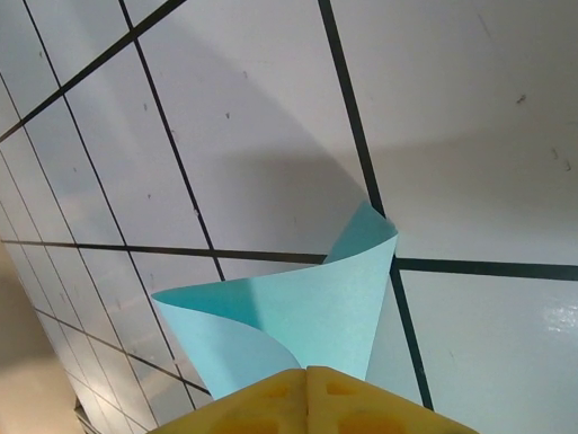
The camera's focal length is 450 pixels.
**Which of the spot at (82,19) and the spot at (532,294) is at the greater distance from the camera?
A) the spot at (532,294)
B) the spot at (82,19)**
B

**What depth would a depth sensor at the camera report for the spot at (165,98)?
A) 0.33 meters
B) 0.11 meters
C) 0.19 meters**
C

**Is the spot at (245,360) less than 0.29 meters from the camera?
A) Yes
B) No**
A

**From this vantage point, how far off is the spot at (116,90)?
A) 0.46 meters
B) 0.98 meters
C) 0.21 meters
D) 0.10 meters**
C

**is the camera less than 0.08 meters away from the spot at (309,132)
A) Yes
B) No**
B

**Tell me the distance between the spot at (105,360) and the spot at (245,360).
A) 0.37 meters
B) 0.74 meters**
A

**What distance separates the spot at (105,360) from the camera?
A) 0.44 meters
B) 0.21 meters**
A

